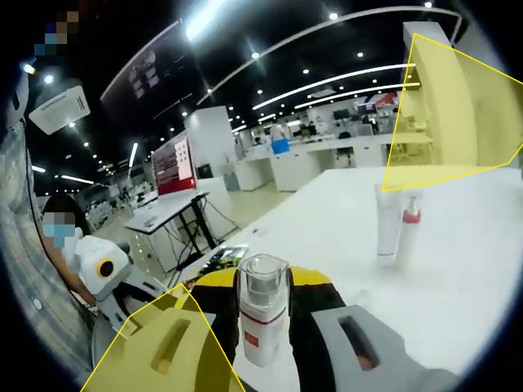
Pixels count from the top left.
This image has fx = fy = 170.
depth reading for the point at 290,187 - 3.1 m
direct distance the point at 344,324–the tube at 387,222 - 0.3 m
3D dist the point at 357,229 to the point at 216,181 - 1.9 m
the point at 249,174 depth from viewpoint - 3.9 m
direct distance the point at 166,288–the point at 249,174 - 3.8 m
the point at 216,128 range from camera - 4.6 m
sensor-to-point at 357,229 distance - 0.4 m
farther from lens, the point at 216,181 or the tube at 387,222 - The point at 216,181
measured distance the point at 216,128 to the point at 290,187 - 2.9 m
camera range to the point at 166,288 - 0.2 m
